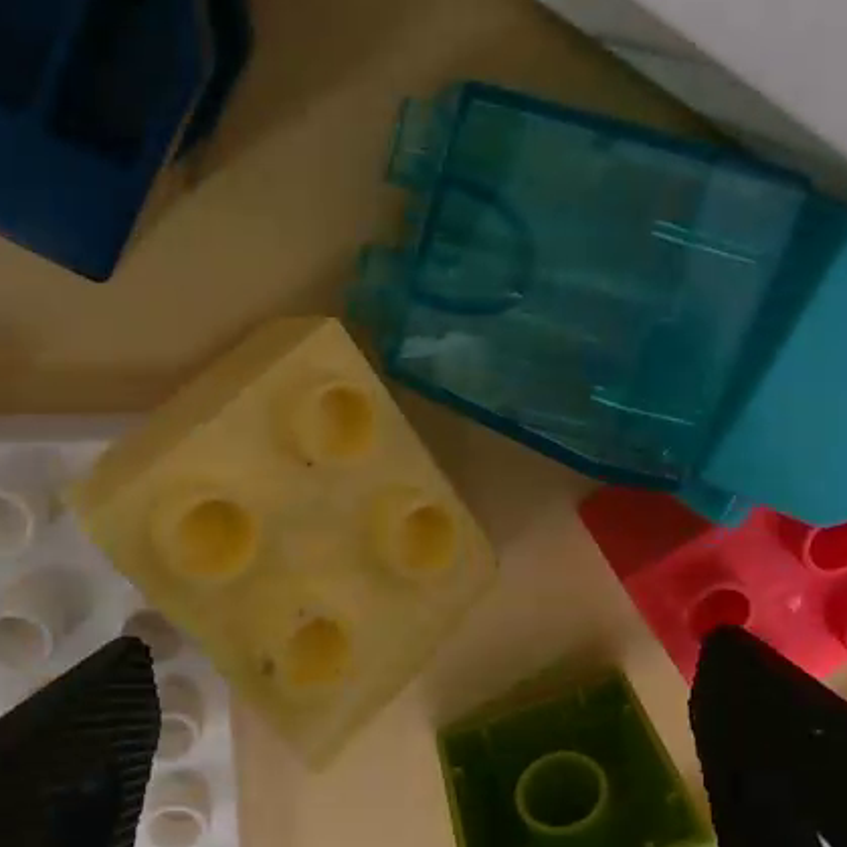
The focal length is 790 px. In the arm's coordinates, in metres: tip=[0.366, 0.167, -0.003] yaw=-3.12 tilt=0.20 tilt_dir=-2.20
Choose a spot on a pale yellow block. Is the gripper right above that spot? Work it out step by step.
Pale yellow block: pixel (288, 540)
Going straight down, the gripper lands at: (425, 675)
Error right in the picture ≈ -0.015 m
Error up in the picture ≈ 0.019 m
Picture right, in the arm's axes = (cos(yaw), sin(yaw)) = (cos(-3.12), sin(-3.12)) = (-1.000, -0.022)
Picture up, in the arm's axes = (-sin(yaw), cos(yaw)) = (0.022, -1.000)
Move = error right · picture right + error up · picture up = -0.015 · (-1.000, -0.022) + 0.019 · (0.022, -1.000) = (0.015, -0.019) m
New position = tip + move = (0.366, 0.167) + (0.015, -0.019) = (0.381, 0.148) m
Distance to move = √(0.015² + (-0.019)²) = 0.024 m
Lined up (within 0.02 m)? 0.024 ≥ 0.02, so no
